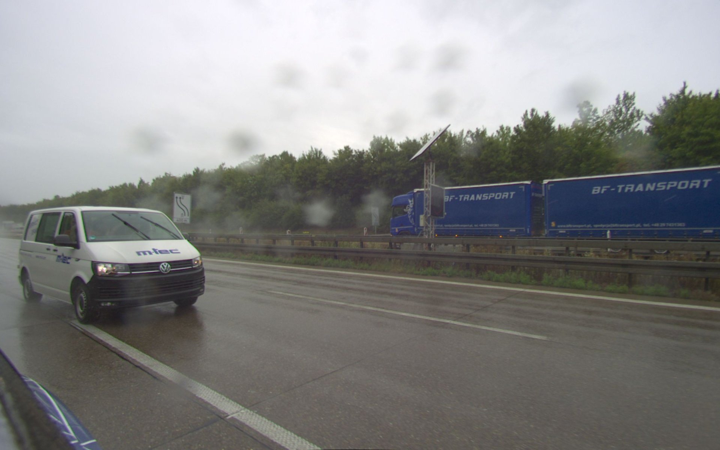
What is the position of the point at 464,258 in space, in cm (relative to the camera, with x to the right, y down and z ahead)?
(320, 99, 1090)

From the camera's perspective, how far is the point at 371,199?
46636mm

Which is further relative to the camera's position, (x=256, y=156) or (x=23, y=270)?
(x=256, y=156)

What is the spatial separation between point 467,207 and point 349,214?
25004 millimetres

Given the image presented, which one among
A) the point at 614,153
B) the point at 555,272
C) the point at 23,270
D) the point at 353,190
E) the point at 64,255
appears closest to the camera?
the point at 64,255

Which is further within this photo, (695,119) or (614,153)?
(614,153)

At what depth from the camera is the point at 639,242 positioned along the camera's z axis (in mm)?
8454

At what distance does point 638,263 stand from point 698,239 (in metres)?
1.14

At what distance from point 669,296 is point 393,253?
716 centimetres

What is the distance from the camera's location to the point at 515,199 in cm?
2217

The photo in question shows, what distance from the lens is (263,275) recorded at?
38.4 feet

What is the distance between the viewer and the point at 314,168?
5448cm

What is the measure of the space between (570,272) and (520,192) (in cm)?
1332

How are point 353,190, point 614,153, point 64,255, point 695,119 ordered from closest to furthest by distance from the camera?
point 64,255 → point 695,119 → point 614,153 → point 353,190

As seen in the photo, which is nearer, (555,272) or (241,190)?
(555,272)

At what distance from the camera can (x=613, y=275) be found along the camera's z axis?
9034 mm

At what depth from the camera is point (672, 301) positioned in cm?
697

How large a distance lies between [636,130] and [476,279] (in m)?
50.2

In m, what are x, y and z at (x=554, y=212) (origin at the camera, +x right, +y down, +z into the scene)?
(11.09, -0.62, 20.75)

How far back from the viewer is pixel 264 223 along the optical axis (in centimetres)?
5636

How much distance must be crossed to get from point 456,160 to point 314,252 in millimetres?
29394

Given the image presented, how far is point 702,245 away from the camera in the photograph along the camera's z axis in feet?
25.5

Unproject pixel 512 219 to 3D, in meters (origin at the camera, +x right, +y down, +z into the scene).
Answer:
(9.42, -0.26, 22.31)
